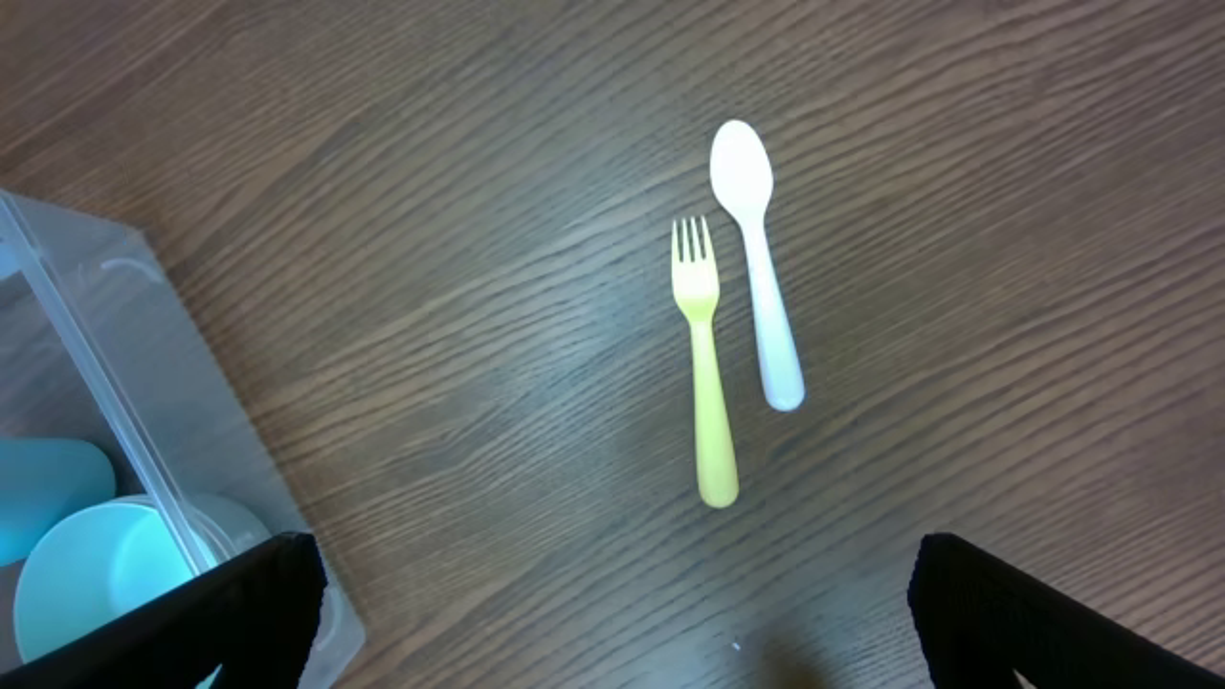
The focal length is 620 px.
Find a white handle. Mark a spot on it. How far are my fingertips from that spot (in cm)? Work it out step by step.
Where the fingertips would meet: pixel (605, 570), depth ≈ 9.5 cm
White handle: pixel (776, 343), depth ≈ 34.2 cm
Forward = object depth − fingertip depth = 34.2 − 9.5 = 24.7 cm
Right of the fingertips ≈ 9.3 cm
Down from the fingertips ≈ -3.4 cm
Distance = √(forward² + right² + down²) = √(24.7² + 9.3² + (-3.4)²) = 26.6 cm
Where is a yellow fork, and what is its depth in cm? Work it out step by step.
Position in the image: (695, 274)
Edges: (687, 219), (724, 505)
Apparent span = √((724 − 687)² + (505 − 219)²) = 288 px
Actual span ≈ 16.3 cm
Depth = focal length × actual span ÷ apparent span = 620 × 16.3 ÷ 288 = 35.1 cm
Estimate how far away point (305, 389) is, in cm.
37.4
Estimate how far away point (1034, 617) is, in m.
0.068
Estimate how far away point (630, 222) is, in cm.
35.5
